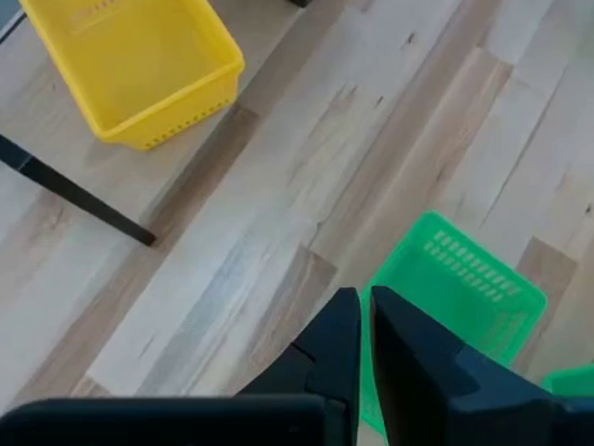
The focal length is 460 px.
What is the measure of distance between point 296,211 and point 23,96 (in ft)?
0.820

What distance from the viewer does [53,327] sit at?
387mm

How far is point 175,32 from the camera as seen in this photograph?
0.395 meters

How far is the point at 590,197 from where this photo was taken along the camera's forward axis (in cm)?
40.0

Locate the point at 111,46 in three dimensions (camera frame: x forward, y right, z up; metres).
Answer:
(0.395, -0.158, 0.150)

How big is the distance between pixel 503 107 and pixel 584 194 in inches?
4.32

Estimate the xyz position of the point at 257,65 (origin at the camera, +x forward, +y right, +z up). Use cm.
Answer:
(42.4, -3.6, 14.6)

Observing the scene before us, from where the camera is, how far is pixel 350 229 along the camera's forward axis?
15.77 inches

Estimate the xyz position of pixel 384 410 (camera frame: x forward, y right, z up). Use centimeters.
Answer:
(8.9, 1.7, -3.7)

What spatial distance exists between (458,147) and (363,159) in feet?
0.296

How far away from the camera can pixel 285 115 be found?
0.429 m

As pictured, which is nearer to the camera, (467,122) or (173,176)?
(173,176)

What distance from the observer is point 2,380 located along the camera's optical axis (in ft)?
1.240

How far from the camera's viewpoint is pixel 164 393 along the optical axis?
0.371 metres

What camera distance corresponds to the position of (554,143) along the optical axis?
41.3 centimetres

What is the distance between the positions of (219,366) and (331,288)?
113 millimetres

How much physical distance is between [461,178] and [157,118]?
0.264 m

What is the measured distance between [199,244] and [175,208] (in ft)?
0.133

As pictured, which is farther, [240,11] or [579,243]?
[240,11]

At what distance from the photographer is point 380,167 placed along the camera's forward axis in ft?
1.356

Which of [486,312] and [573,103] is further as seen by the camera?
[573,103]
